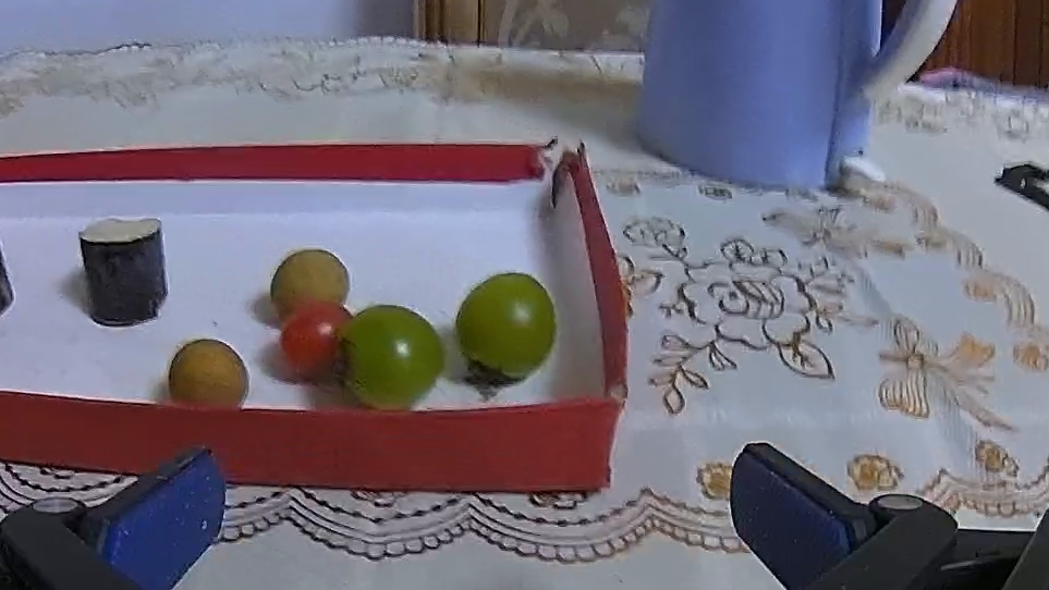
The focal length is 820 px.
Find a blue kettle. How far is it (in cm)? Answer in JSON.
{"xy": [769, 62], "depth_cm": 40.8}
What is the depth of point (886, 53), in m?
0.382
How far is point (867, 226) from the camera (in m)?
0.393
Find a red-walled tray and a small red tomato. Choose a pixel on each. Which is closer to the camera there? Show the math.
Red-walled tray: at (430, 219), depth ≈ 37.6 cm
Small red tomato: at (315, 327), depth ≈ 26.8 cm
Comparison: 26.8 < 37.6
Closer: small red tomato
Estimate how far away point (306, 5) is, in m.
0.975
